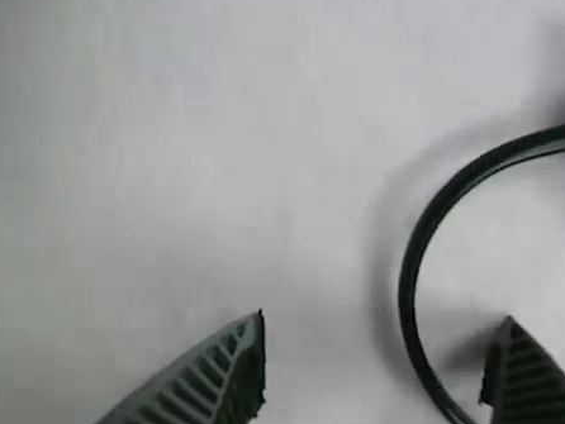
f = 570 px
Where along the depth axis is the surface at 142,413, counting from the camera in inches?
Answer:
about 3.7 in
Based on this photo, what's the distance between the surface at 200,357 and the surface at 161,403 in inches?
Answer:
about 0.5 in
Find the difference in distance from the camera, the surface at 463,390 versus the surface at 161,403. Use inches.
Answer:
about 1.7 in
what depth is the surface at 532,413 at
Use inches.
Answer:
about 3.7 in
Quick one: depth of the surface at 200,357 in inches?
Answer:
about 4.2 in
